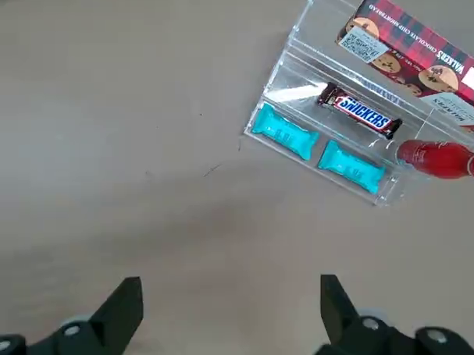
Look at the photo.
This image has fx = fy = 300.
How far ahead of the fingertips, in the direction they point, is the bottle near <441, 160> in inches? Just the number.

9.9

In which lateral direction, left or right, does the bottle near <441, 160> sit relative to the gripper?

right

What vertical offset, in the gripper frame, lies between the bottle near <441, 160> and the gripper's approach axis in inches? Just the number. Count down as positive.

-1.6

